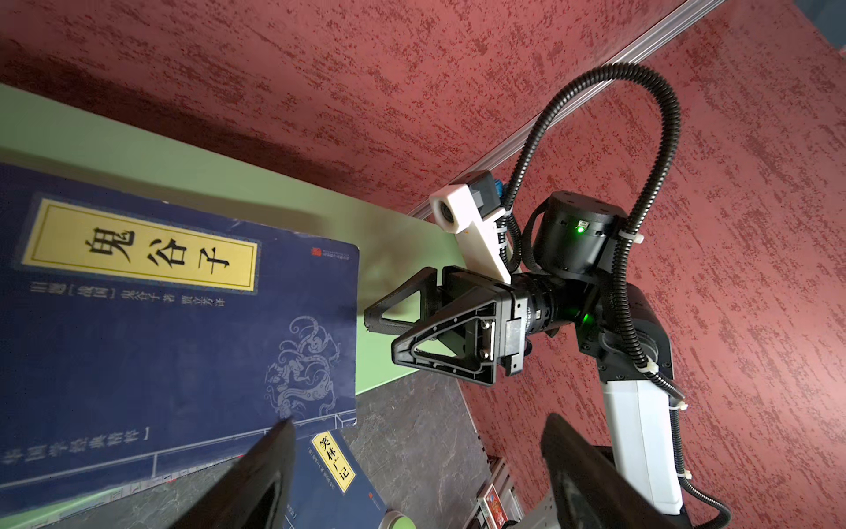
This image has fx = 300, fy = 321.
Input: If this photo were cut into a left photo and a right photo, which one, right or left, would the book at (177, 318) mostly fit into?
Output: Left
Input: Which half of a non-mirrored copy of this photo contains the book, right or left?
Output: Left
